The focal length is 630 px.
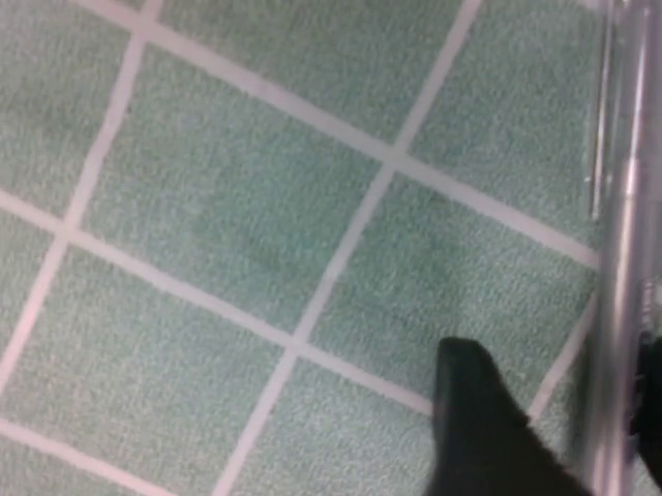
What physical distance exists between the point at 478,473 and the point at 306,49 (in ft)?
0.271

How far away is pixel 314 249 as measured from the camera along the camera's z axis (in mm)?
125

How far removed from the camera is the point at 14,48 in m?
0.120

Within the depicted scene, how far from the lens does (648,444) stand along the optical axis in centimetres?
11.6

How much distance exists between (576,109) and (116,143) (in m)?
0.088

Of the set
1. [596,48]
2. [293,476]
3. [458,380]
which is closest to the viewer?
[458,380]

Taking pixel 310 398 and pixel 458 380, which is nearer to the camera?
pixel 458 380

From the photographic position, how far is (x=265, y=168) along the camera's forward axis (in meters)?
0.123

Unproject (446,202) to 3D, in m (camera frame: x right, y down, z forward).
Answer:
(0.022, -0.010, 0.123)

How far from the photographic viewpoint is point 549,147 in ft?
0.395

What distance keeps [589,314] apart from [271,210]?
0.066 metres

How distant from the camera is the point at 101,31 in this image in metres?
0.119

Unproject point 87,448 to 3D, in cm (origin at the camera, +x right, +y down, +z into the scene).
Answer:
(-5.2, 4.2, 13.5)

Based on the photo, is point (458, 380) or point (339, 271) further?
point (339, 271)

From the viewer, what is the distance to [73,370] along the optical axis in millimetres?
133

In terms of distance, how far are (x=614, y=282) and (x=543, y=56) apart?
4.4 cm

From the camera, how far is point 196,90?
12.0cm

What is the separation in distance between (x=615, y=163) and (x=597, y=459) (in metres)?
0.055

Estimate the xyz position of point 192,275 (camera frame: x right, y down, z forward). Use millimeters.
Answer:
(-28, 4, 127)

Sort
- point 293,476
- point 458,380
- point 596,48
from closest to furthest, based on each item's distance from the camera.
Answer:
1. point 458,380
2. point 596,48
3. point 293,476

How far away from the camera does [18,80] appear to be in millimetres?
121

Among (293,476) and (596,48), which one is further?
(293,476)
